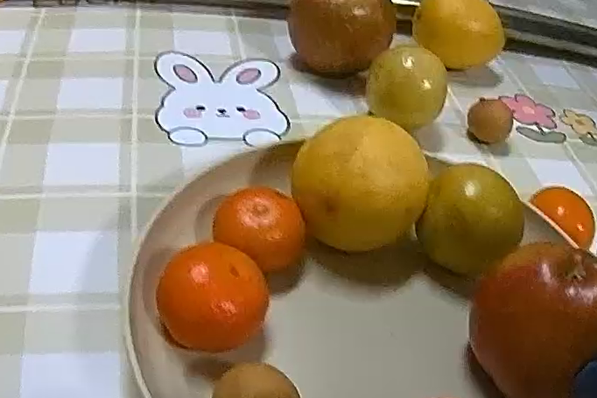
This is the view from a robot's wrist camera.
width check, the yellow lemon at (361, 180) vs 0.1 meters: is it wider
no

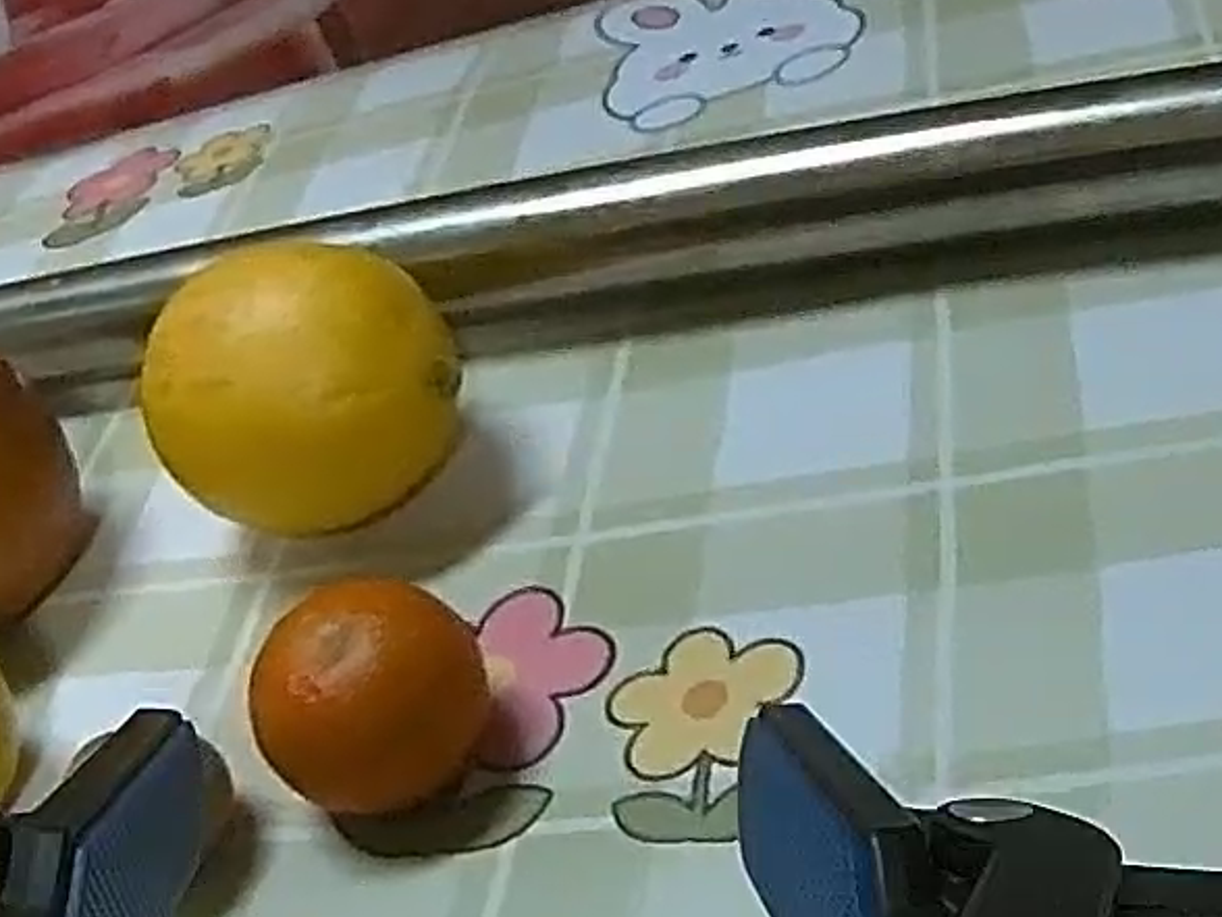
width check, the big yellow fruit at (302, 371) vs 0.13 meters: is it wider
no

